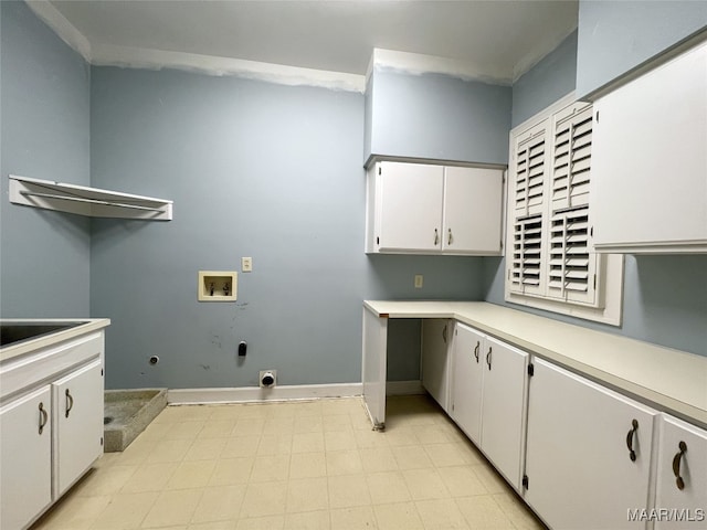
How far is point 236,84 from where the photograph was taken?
92.0 inches

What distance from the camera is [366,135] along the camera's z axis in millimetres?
2438

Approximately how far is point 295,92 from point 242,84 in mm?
431

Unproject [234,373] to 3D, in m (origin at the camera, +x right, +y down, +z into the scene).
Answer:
(-1.01, 0.92, 2.40)

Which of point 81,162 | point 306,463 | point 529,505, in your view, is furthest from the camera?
point 81,162

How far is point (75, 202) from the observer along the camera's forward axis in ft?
6.75

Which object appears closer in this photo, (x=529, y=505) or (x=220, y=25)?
(x=529, y=505)

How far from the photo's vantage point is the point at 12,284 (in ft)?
5.42

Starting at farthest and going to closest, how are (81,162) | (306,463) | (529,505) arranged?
(81,162)
(306,463)
(529,505)

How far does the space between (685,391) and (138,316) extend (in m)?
3.10

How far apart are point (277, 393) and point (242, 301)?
0.85 meters

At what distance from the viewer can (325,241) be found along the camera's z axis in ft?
8.20

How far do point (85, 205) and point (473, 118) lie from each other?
3.11m

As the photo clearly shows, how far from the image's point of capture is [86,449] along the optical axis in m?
1.48

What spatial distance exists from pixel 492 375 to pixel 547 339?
0.37 metres

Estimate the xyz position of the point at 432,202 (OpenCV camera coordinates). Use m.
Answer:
(0.65, -0.51, 2.33)

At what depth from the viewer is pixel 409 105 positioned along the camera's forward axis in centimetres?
223

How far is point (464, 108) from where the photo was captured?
230 centimetres

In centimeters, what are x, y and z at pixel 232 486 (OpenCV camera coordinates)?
(-65, 119, 152)

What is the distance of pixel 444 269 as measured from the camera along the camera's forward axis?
268 centimetres

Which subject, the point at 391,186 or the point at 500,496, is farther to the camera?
the point at 391,186

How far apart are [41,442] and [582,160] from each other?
3.08 metres
